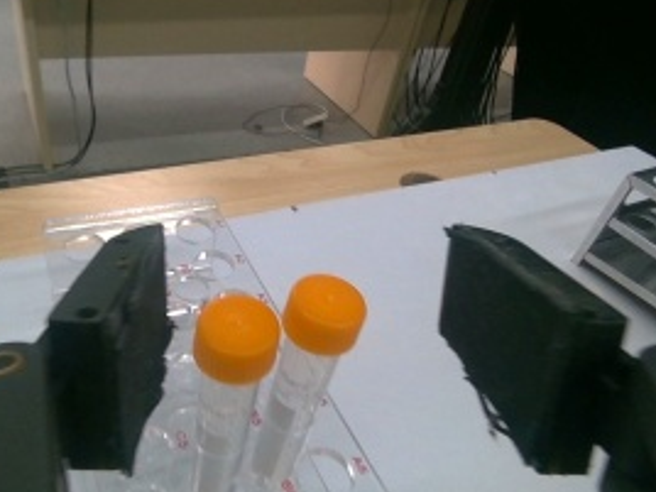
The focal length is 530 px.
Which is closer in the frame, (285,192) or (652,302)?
(652,302)

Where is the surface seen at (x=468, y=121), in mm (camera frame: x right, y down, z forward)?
(387, -349, 1567)

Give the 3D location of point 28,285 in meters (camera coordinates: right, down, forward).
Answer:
(-0.165, 0.022, 0.273)

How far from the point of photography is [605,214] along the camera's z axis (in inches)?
14.74

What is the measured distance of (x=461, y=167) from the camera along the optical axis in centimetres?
51.8

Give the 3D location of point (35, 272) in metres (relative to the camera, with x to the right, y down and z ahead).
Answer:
(-0.165, 0.015, 0.280)

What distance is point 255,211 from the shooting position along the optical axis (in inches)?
15.69

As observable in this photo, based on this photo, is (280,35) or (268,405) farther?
(280,35)

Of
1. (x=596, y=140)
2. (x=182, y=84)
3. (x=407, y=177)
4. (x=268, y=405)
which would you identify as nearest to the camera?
(x=268, y=405)

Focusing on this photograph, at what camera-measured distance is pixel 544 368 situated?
81 millimetres

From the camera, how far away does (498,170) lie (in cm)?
52.8

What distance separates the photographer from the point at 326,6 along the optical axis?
154.5cm

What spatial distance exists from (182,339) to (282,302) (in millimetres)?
121

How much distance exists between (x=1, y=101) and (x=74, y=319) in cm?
200.7

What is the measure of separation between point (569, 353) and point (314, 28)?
1.627 metres

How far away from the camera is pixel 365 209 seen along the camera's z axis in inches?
15.59

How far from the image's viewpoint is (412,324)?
316mm

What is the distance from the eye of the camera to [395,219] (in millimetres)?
395

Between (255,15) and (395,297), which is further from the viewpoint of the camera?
(255,15)

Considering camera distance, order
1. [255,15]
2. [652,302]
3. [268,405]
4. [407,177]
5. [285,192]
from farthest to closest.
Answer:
[255,15]
[407,177]
[285,192]
[652,302]
[268,405]

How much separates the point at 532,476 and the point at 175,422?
0.178 meters

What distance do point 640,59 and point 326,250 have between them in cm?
110.2

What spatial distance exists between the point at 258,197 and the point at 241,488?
29.1cm
